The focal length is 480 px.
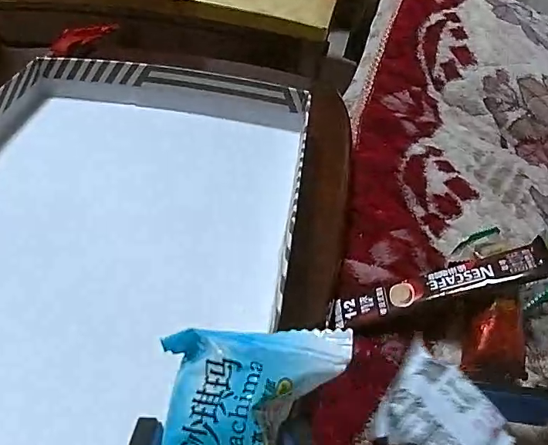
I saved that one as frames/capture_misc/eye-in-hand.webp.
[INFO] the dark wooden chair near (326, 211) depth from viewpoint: 0.307 m.
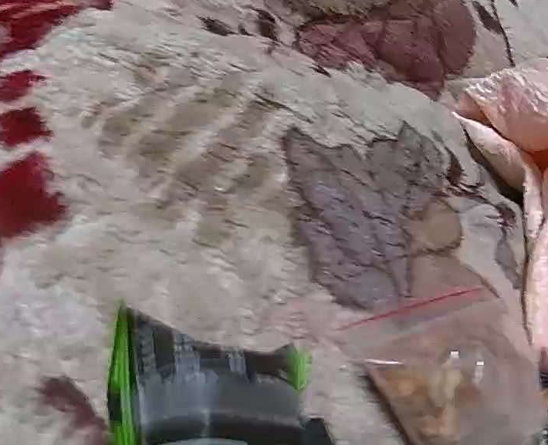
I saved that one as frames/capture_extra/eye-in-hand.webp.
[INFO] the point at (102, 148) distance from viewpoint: 0.153 m.
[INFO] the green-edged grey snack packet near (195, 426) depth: 0.091 m.
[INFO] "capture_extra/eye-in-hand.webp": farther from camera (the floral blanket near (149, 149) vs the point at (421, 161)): The point at (421, 161).
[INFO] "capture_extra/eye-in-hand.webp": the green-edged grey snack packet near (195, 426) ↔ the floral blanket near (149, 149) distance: 0.101 m.
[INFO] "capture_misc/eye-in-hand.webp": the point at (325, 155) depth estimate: 0.353 m.
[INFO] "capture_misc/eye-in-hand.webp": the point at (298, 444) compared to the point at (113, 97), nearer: The point at (298, 444).
